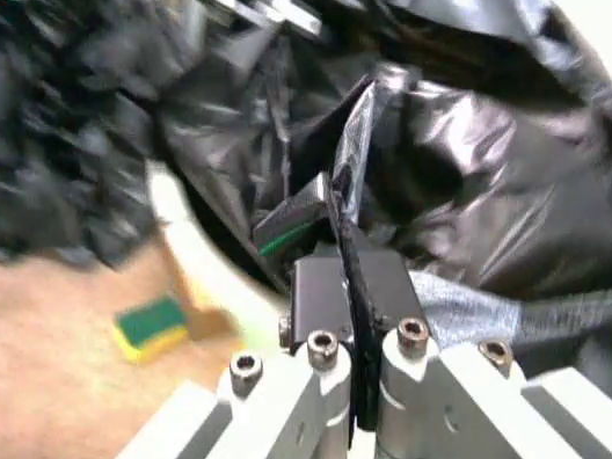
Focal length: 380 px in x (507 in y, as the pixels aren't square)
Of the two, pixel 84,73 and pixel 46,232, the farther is pixel 84,73.
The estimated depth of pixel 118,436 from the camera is 53.1 centimetres.
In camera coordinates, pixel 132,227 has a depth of 77.6 centimetres.
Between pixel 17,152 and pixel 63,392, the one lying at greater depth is pixel 17,152.
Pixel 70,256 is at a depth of 69.9 centimetres.
